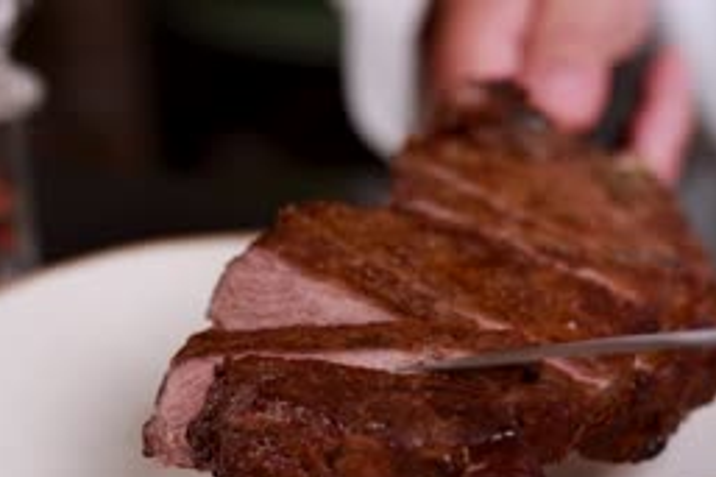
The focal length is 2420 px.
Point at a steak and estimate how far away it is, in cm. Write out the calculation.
Position in the image: (447, 294)
Endpoints: (146, 433), (697, 244)
Span in the image = sqrt((697 - 146)^2 + (433 - 244)^2) = 583 px
True span: about 11.3 cm
Depth = focal length * true span / span in the image = 2420 * 11.3 / 583 = 46.9 cm
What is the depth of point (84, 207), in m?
0.707
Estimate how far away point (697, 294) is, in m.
0.510
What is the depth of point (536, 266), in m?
0.492
